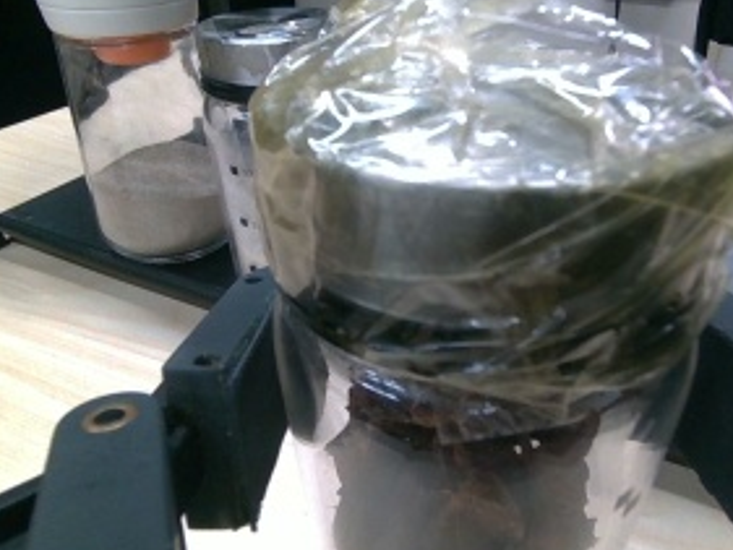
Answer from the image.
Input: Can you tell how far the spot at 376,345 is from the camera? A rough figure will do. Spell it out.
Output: sixty-three millimetres
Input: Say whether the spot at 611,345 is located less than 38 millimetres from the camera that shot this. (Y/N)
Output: N
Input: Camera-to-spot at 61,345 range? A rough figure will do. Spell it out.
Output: two hundred fifty-one millimetres
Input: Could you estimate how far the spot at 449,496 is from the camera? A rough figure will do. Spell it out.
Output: seventy-one millimetres
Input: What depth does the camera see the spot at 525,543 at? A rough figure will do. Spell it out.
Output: seventy-three millimetres
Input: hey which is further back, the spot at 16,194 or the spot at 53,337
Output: the spot at 16,194
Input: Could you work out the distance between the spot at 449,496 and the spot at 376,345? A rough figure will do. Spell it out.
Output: twenty-three millimetres
